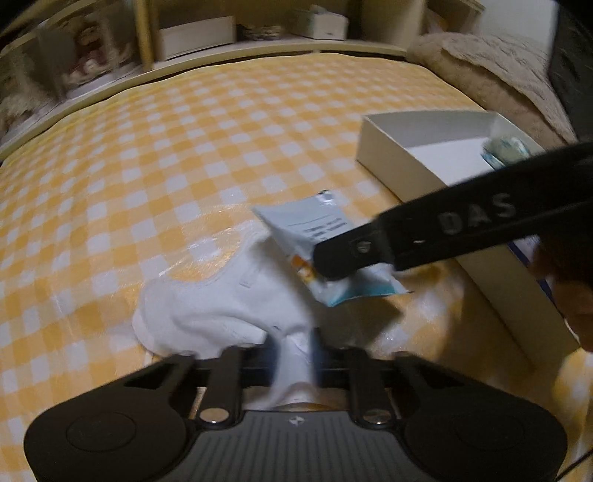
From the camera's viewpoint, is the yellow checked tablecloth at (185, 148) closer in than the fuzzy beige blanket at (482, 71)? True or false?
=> True.
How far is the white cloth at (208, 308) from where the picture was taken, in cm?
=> 14.6 centimetres.
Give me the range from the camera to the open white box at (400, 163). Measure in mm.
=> 211 millimetres.
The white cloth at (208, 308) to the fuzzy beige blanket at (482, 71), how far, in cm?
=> 71.4 centimetres.
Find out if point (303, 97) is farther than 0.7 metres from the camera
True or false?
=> False.
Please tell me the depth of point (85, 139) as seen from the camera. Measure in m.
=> 0.261 metres.
